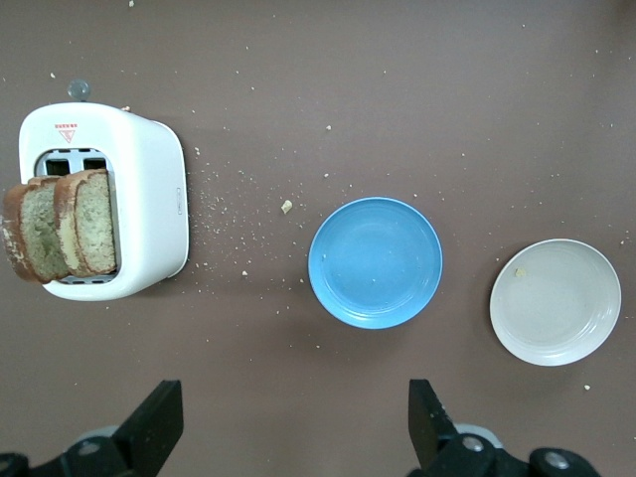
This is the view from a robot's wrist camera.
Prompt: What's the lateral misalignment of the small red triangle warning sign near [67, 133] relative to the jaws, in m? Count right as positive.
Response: -0.264

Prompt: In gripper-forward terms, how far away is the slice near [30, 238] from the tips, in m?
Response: 0.207

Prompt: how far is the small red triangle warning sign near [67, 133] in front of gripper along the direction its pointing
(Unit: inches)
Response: 10.3

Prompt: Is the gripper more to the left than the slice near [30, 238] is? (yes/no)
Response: no

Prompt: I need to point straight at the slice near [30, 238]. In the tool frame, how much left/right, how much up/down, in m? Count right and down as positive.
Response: -0.269, -0.049

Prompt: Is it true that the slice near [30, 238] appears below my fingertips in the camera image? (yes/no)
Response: no

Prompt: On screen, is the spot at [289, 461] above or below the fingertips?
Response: below

